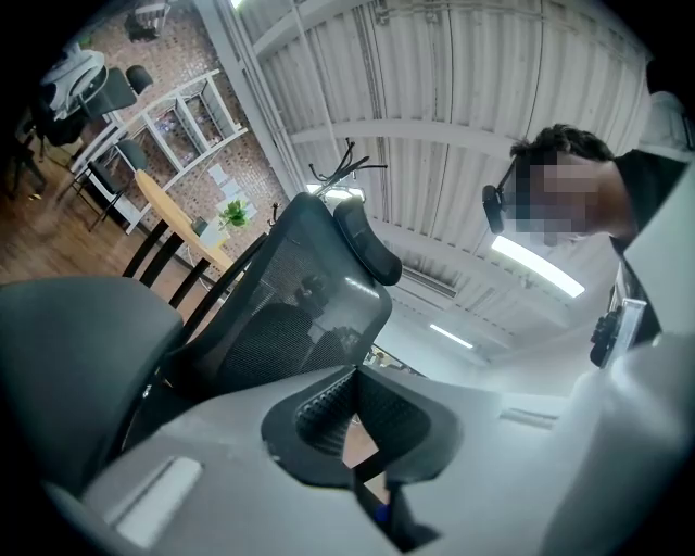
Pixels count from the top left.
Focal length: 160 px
- Roughly how far is the spot at column 414, row 326 from the spot at column 267, row 248 in the actual scene? Roughly is fine. Tell me briefly.
- That's roughly 4.4 m.
- I'm wondering how far the spot at column 412, row 204 is from the spot at column 477, row 306. Roughly is fine. Tell me briefly.
- I get 2.4 m.
- hey which is further back, the spot at column 414, row 326 or the spot at column 305, row 330
Tell me briefly.
- The spot at column 414, row 326 is more distant.
- What's the distance to the spot at column 267, row 248 from the camera position? Roughly is fine. Tell me briefly.
- Estimated at 0.3 m.
- Guess how far the spot at column 477, row 306 is from the lens. Roughly is fine. Tell me briefly.
- Around 2.8 m.
- Please verify whether the lens is less than 5 m from the spot at column 412, row 204.
- Yep
- i need the depth for the spot at column 471, row 201
Roughly is fine. Tell me briefly.
- Somewhere near 1.6 m.
